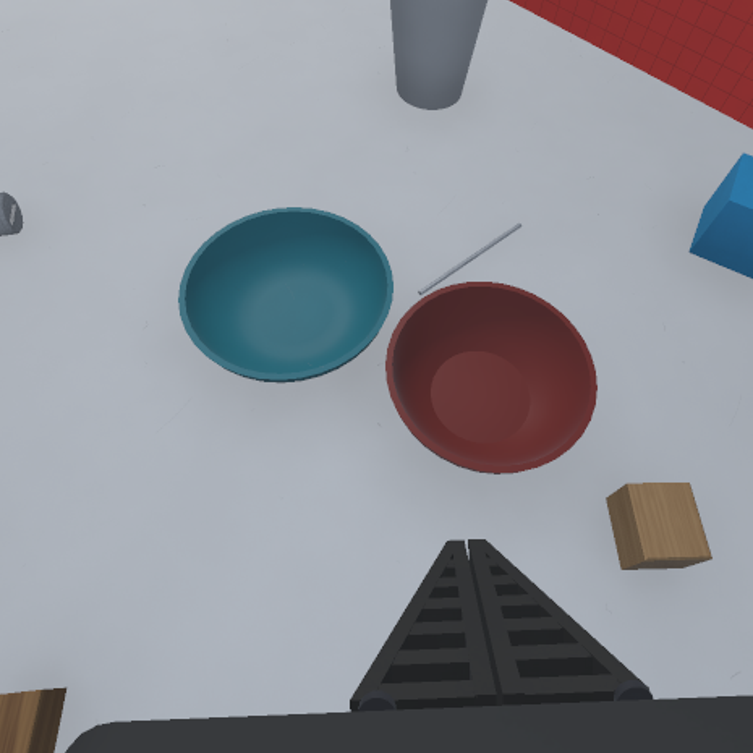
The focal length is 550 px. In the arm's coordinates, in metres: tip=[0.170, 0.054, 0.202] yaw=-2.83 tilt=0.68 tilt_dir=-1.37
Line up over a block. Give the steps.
Block: at (656, 527)
Going straight down, the gripper lands at: (426, 605)
Offset right in the picture ≈ 0.091 m
Offset up in the picture ≈ 0.023 m
Picture right, in the arm's axes = (cos(yaw), sin(yaw)) = (cos(-2.83), sin(-2.83)) = (-0.952, -0.307)
Picture up, in the arm's axes = (-sin(yaw), cos(yaw)) = (0.307, -0.952)
Move = offset right * picture right + offset up * picture up = 0.091 * (-0.952, -0.307) + 0.023 * (0.307, -0.952) = (-0.080, -0.050) m
Goal = tip + move = (0.170, 0.054) + (-0.080, -0.050) = (0.090, 0.004) m
Distance to move = sqrt((-0.080)^2 + (-0.050)^2) = 0.094 m
Lined up before the move (within 0.02 m)? 0.094 >= 0.02, so no
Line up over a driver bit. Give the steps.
Driver bit: at (468, 259)
Going straight down, the gripper lands at: (426, 605)
Offset right in the picture ≈ 0.033 m
Offset up in the picture ≈ 0.176 m
Picture right, in the arm's axes = (cos(yaw), sin(yaw)) = (cos(-2.83), sin(-2.83)) = (-0.952, -0.307)
Picture up, in the arm's axes = (-sin(yaw), cos(yaw)) = (0.307, -0.952)
Move = offset right * picture right + offset up * picture up = 0.033 * (-0.952, -0.307) + 0.176 * (0.307, -0.952) = (0.023, -0.178) m
Goal = tip + move = (0.170, 0.054) + (0.023, -0.178) = (0.193, -0.124) m
Distance to move = sqrt(0.023^2 + (-0.178)^2) = 0.179 m
Lined up before the move (within 0.02 m)? 0.179 >= 0.02, so no
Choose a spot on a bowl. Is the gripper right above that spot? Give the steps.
Bowl: at (491, 378)
Going straight down, the gripper lands at: (426, 605)
Offset right in the picture ≈ 0.038 m
Offset up in the picture ≈ 0.100 m
Picture right, in the arm's axes = (cos(yaw), sin(yaw)) = (cos(-2.83), sin(-2.83)) = (-0.952, -0.307)
Picture up, in the arm's axes = (-sin(yaw), cos(yaw)) = (0.307, -0.952)
Move = offset right * picture right + offset up * picture up = 0.038 * (-0.952, -0.307) + 0.100 * (0.307, -0.952) = (-0.005, -0.107) m
Goal = tip + move = (0.170, 0.054) + (-0.005, -0.107) = (0.165, -0.053) m
Distance to move = sqrt((-0.005)^2 + (-0.107)^2) = 0.107 m
Lined up (within 0.02 m)? 0.107 >= 0.02, so no
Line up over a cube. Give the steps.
Cube: at (13, 727)
Going straight down, the gripper lands at: (426, 605)
Offset right in the picture ≈ -0.138 m
Offset up in the picture ≈ -0.032 m
Picture right, in the arm's axes = (cos(yaw), sin(yaw)) = (cos(-2.83), sin(-2.83)) = (-0.952, -0.307)
Picture up, in the arm's axes = (-sin(yaw), cos(yaw)) = (0.307, -0.952)
Move = offset right * picture right + offset up * picture up = -0.138 * (-0.952, -0.307) + (-0.032) * (0.307, -0.952) = (0.122, 0.073) m
Goal = tip + move = (0.170, 0.054) + (0.122, 0.073) = (0.292, 0.127) m
Distance to move = sqrt(0.122^2 + 0.073^2) = 0.142 m
Lined up before the move (within 0.02 m)? 0.142 >= 0.02, so no
